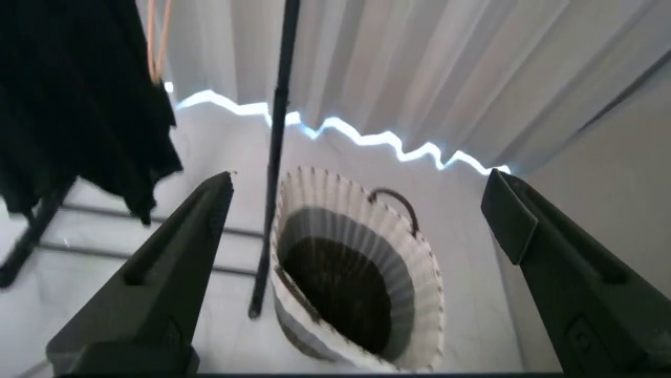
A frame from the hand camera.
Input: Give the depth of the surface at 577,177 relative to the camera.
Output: approximately 119.4 centimeters
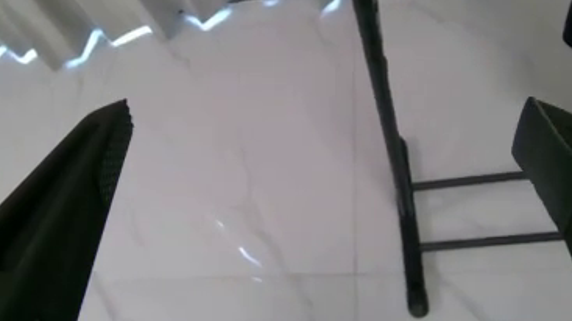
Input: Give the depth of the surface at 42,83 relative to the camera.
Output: approximately 165.5 centimeters
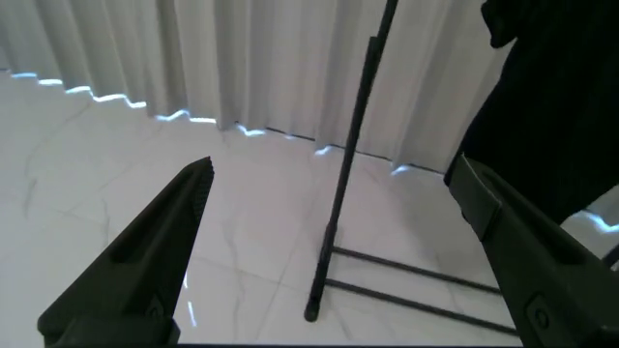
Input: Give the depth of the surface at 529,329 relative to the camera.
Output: approximately 13.6 centimeters
